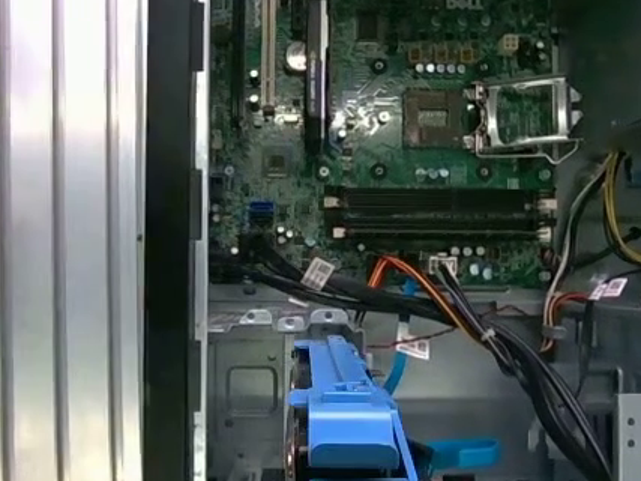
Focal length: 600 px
blue carrier pixel - (352, 465)
distance camera to the surface at (119, 151) - 43.9cm
